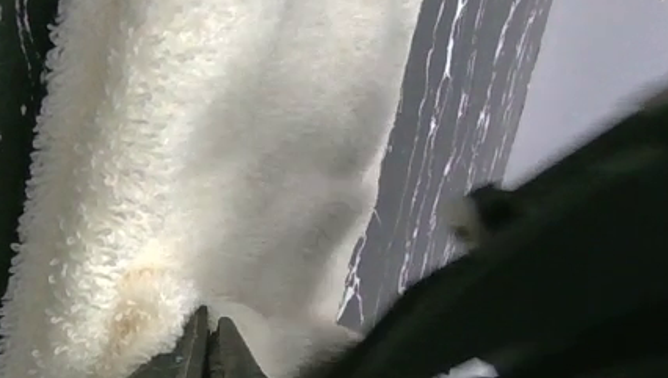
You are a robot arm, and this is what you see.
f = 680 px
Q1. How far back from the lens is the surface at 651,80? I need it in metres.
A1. 0.735 m

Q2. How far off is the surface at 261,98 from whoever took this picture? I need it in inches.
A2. 5.8 in

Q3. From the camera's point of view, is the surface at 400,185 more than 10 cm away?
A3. Yep

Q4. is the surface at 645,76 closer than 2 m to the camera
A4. Yep

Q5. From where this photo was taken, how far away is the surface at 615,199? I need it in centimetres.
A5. 12.5 cm

